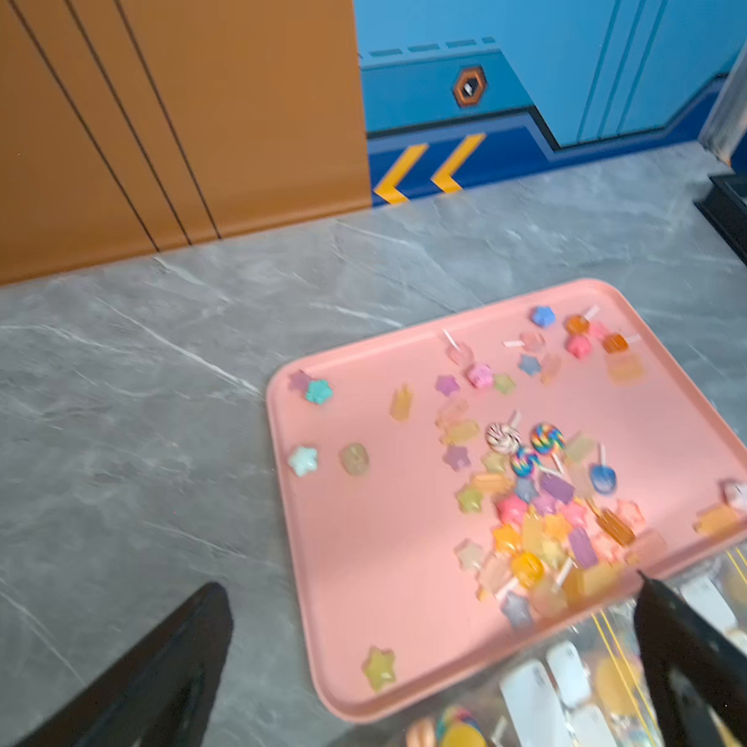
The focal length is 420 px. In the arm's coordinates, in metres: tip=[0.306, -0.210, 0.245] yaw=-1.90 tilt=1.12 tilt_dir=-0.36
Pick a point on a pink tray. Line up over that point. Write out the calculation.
Pink tray: at (386, 592)
Spot straight below the gripper: (414, 671)
Error right in the picture ≈ -0.022 m
Error up in the picture ≈ 0.044 m
Picture right, in the arm's axes = (cos(yaw), sin(yaw)) = (cos(-1.90), sin(-1.90)) = (-0.323, -0.946)
Picture up, in the arm's axes = (-sin(yaw), cos(yaw)) = (0.946, -0.323)
Move = error right × picture right + error up × picture up = -0.022 × (-0.323, -0.946) + 0.044 × (0.946, -0.323) = (0.049, 0.007) m
Target = tip + move = (0.306, -0.210) + (0.049, 0.007) = (0.355, -0.203) m
Length of the move = √(0.049² + 0.007²) = 0.049 m
Lined up before the move (within 0.02 m)? 0.049 ≥ 0.02, so no
